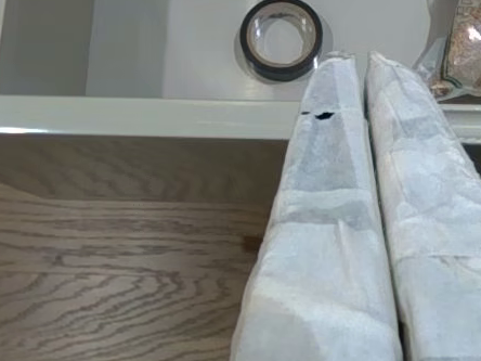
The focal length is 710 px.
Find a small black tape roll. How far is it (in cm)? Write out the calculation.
Position in the image: (271, 9)
Opposite edges: (239, 39), (322, 39)
Apparent size = 322 - 239 = 83 px
True size ~ 6.3 cm
Distance from the camera = focal length * true size / apparent size = 710 * 6.3 / 83 = 53.9 cm
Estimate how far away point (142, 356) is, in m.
0.867
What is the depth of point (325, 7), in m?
0.566
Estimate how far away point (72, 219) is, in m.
0.915
